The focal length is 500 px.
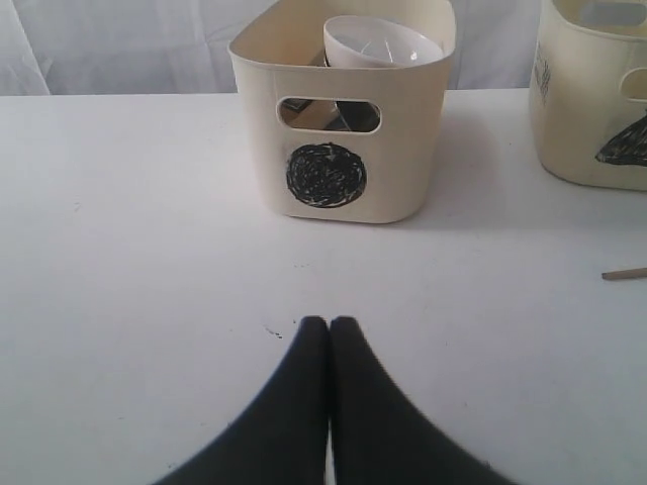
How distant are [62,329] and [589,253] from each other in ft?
1.314

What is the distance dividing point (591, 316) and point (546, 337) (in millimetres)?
42

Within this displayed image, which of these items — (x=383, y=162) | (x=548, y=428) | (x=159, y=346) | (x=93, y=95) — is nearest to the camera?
(x=548, y=428)

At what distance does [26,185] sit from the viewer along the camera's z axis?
1.674 feet

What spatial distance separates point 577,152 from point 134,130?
0.493m

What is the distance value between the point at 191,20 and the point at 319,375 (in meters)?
0.714

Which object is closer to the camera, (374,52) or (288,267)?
(288,267)

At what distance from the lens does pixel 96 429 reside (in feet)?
0.919

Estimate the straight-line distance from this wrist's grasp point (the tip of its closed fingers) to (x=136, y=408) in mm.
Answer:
217

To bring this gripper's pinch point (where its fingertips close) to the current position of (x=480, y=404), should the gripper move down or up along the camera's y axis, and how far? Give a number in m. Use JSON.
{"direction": "down", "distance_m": 0.074}

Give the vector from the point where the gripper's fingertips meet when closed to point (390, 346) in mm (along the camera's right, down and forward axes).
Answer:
(43, 50, 206)

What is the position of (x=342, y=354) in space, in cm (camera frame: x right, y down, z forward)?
(0.4, 2.6, 9.6)

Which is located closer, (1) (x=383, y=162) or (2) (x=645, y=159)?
(1) (x=383, y=162)

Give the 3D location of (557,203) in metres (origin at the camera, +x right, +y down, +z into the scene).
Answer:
(0.218, -0.015, 0.464)

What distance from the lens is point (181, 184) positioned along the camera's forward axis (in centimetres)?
50.7

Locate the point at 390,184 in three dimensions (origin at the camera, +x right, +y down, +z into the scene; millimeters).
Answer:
(56, -29, 406)

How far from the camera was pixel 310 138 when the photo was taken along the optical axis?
15.18 inches

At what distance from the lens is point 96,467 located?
0.858 feet

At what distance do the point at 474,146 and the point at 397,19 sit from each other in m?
0.163

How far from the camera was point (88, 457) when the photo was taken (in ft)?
0.874

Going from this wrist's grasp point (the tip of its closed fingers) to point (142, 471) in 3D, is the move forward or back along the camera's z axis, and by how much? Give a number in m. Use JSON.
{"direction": "forward", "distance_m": 0.140}

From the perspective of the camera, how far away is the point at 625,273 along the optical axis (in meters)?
0.380

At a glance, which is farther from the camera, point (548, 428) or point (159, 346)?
point (159, 346)

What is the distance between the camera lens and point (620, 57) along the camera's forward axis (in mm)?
397

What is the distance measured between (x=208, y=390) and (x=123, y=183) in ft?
0.936

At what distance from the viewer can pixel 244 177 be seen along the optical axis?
20.28 inches

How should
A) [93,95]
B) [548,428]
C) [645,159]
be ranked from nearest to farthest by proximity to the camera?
[548,428]
[645,159]
[93,95]
